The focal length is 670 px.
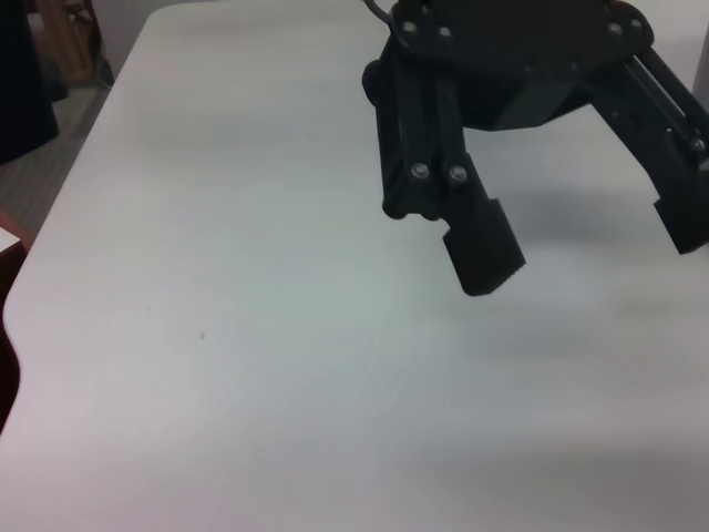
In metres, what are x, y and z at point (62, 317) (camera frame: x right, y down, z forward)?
(-0.133, 0.021, 0.302)

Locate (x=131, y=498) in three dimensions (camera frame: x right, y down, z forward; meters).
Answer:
(-0.078, 0.078, 0.231)

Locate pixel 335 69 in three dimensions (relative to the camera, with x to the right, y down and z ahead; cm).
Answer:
(-1.9, -14.4, 48.1)

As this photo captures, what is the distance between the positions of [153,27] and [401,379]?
0.43m

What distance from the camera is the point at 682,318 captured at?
28.2cm

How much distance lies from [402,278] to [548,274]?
0.218ft

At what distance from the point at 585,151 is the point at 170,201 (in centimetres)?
23.3

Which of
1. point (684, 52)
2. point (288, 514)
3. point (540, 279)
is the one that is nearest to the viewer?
point (288, 514)

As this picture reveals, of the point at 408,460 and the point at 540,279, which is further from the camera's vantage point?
the point at 540,279

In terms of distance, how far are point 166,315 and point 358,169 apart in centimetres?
14.2

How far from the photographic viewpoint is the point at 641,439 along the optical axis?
0.24 metres

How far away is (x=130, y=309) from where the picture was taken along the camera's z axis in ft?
0.99

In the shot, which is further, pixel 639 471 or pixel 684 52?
pixel 684 52

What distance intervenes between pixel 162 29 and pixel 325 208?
29.6cm

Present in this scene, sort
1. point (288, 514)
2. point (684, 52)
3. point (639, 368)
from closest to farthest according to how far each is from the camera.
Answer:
point (288, 514) → point (639, 368) → point (684, 52)

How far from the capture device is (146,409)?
25.9 cm

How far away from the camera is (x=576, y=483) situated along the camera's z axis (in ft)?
0.74

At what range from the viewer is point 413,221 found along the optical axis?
0.34m

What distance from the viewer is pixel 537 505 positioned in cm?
22.0

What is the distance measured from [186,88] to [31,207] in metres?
1.42

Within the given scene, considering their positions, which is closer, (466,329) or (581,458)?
(581,458)

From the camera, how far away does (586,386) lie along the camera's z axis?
258 mm

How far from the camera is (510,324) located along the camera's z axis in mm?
284
